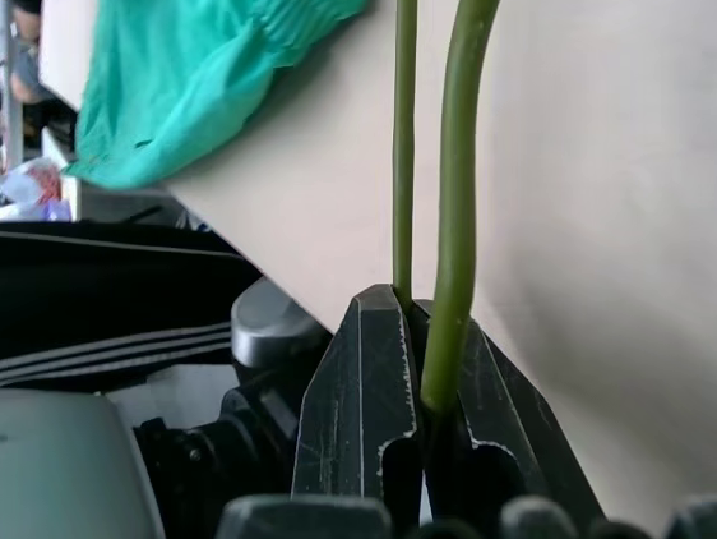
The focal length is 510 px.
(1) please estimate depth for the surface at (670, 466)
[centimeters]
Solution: 9.2
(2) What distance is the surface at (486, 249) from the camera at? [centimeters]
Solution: 12.2
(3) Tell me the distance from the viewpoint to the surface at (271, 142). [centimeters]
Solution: 19.3
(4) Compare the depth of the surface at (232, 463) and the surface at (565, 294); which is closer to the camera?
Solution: surface at (565, 294)
